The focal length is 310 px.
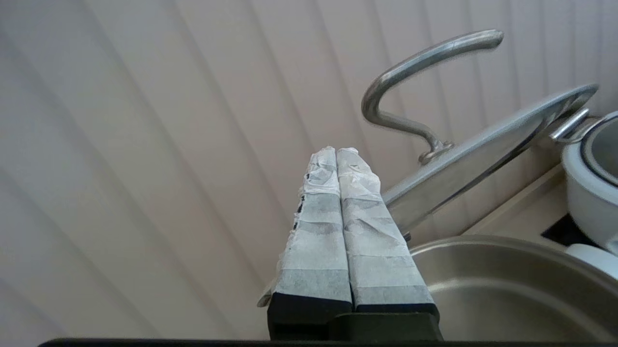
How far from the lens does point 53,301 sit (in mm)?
349

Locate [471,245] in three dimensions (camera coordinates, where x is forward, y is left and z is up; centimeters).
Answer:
(43.1, -22.2, -9.2)

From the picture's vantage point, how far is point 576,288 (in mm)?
355

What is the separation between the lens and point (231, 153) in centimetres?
37.9

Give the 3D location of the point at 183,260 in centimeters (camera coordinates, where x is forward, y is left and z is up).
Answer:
(40.0, 16.1, -10.4)

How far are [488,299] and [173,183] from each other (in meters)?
0.45

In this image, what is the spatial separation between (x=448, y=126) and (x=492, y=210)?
0.21 metres

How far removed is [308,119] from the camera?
1.328 feet

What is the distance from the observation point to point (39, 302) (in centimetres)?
34.4

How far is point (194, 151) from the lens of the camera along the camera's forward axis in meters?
0.36

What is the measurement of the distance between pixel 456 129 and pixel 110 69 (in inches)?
18.68

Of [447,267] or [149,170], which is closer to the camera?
[149,170]

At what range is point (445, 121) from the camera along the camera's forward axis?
0.49 metres

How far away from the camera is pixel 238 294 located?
458mm

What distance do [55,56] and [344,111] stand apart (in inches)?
12.21

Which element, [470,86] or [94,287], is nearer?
[94,287]

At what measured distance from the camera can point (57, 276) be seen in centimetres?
34.3

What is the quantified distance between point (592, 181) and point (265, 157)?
1.467 ft

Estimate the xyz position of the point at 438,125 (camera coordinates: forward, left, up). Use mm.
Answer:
(488, -199, 83)

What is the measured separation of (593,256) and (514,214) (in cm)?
22.1
